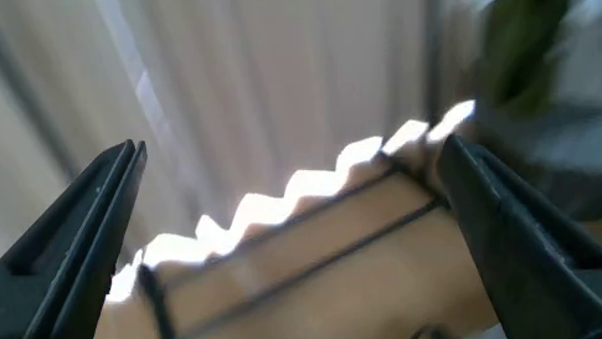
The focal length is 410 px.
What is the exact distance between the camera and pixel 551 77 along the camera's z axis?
76.7 centimetres

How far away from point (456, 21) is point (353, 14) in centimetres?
30.3

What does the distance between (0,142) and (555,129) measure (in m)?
1.083

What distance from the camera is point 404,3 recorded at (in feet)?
3.226

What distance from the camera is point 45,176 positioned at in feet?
2.575

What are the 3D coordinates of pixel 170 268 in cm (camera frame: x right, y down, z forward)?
(-33.3, 25.2, 100.3)

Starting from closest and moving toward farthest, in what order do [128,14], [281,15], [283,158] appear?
1. [128,14]
2. [281,15]
3. [283,158]

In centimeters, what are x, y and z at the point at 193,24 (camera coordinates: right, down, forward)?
(-21.5, -28.8, 78.2)

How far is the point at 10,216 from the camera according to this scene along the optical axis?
809 millimetres

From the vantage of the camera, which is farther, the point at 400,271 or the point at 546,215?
the point at 400,271

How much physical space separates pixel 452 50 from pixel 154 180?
0.845 metres

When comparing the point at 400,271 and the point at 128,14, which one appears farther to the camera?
the point at 400,271

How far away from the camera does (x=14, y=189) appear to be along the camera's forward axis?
790mm

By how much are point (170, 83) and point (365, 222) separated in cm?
57.7

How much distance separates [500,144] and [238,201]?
64.6 cm

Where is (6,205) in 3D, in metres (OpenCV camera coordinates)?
(-0.621, 0.076, 0.793)

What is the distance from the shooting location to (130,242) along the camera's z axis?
3.326ft

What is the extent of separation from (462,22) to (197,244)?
2.932 feet

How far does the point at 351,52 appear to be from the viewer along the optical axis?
100.6cm

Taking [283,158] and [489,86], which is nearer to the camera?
[489,86]

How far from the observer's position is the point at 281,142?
3.410 ft

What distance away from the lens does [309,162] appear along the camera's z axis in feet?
3.675

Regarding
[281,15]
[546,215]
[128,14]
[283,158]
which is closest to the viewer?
[546,215]
